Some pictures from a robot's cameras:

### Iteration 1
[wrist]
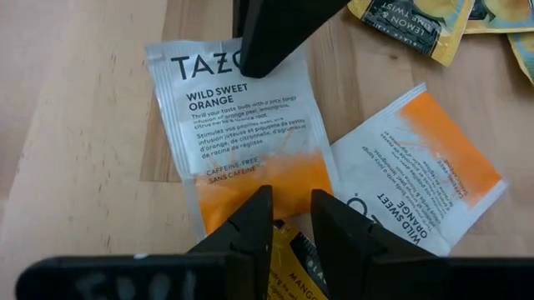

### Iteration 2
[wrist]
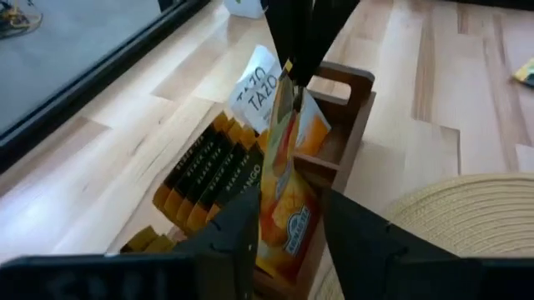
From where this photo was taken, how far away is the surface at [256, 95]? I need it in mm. 183 millimeters
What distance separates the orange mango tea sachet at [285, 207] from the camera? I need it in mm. 165 millimeters
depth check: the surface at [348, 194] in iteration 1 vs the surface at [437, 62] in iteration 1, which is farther the surface at [437, 62] in iteration 1
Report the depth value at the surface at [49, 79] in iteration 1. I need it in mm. 105 millimeters
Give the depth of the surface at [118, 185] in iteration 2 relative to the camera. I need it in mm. 221 millimeters
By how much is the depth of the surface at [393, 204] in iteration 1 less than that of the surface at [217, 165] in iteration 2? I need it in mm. 38 millimeters
